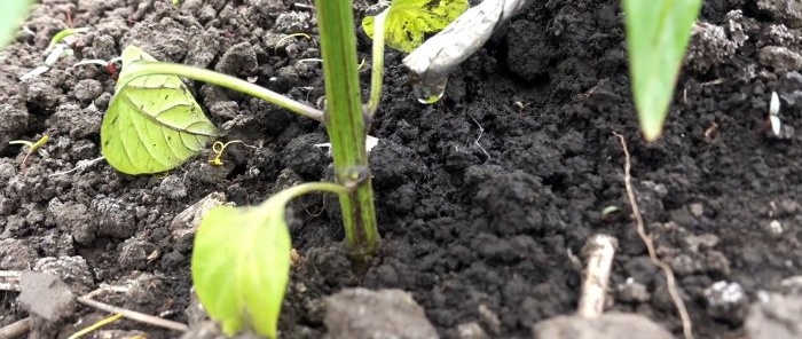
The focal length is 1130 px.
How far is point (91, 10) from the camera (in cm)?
31.0
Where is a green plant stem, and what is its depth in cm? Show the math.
Pixel: (220, 81)
Edge pixels: (133, 63), (321, 111)
Size in the image = sqrt((321 - 133)^2 + (111 - 63)^2) = 194 px
Physical size ≈ 3.5 cm
Depth = focal length * physical size / size in the image = 1130 * 3.5 / 194 = 20.4 cm
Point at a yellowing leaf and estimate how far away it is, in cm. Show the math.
Pixel: (151, 121)
Edge pixels: (125, 48), (170, 168)
Size in the image = sqrt((170 - 125)^2 + (168 - 48)^2) = 128 px
Physical size ≈ 2.7 cm
Depth = focal length * physical size / size in the image = 1130 * 2.7 / 128 = 23.8 cm
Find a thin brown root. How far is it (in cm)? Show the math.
Pixel: (134, 315)
Edge pixels: (77, 299), (187, 329)
Size in the image = sqrt((187 - 77)^2 + (329 - 299)^2) = 114 px
Physical size ≈ 2.2 cm
Depth = focal length * physical size / size in the image = 1130 * 2.2 / 114 = 21.8 cm
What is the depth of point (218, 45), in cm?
27.5
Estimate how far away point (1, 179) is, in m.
0.262
